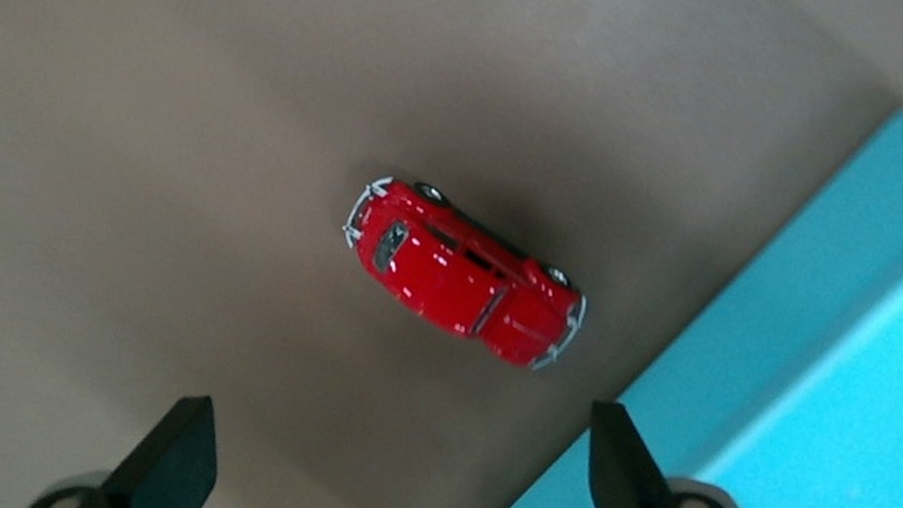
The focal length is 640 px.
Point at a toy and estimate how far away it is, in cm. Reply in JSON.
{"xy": [465, 273], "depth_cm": 25.9}
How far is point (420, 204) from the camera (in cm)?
27.5
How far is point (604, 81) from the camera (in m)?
0.276
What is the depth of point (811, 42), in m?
0.260
